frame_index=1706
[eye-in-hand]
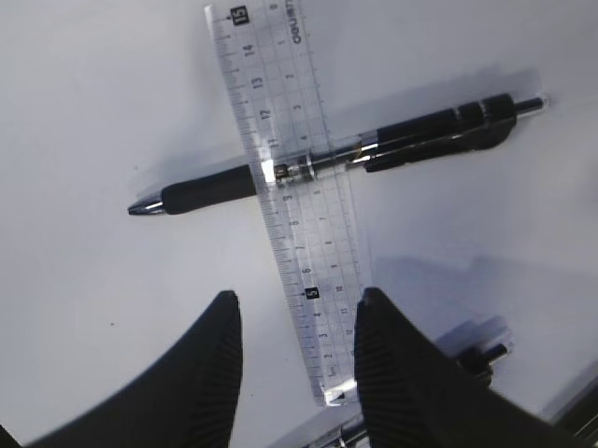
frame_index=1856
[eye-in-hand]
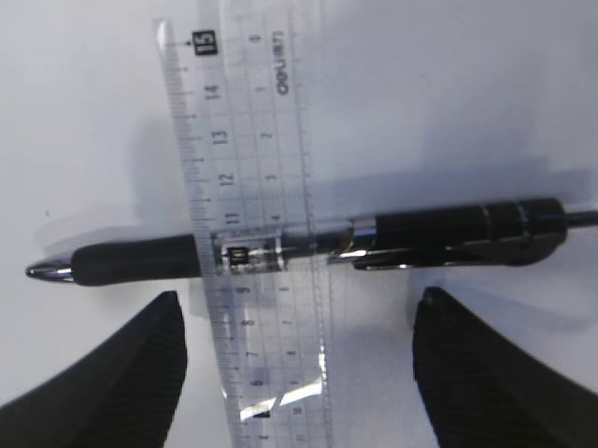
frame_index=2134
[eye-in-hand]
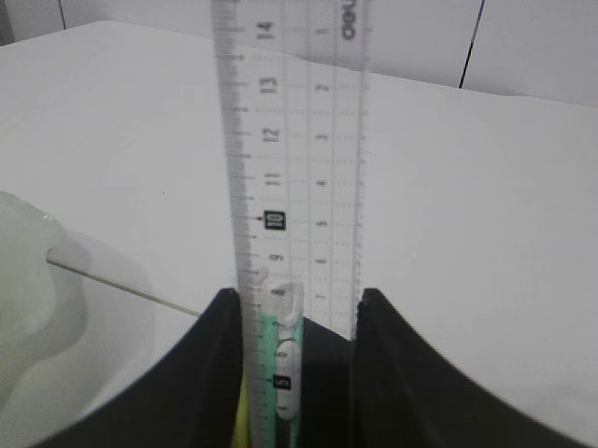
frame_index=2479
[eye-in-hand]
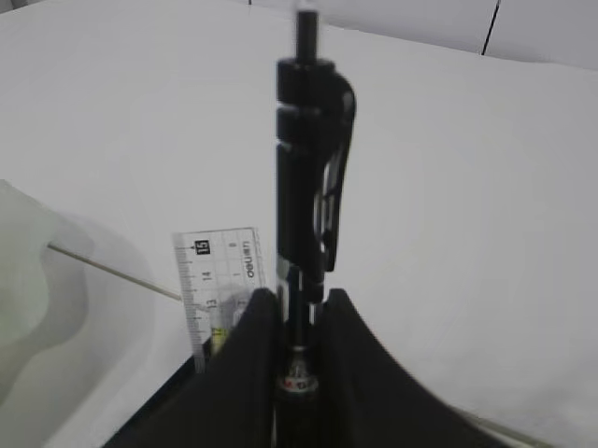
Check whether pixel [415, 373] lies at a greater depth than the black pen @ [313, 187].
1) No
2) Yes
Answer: 2
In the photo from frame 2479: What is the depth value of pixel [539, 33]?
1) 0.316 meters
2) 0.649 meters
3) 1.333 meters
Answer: 2
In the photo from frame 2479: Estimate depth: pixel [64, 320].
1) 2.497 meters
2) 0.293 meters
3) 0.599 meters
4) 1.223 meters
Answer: 2
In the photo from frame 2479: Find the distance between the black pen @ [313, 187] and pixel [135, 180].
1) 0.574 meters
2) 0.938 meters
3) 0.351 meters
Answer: 3
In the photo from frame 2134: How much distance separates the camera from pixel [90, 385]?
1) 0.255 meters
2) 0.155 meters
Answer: 1
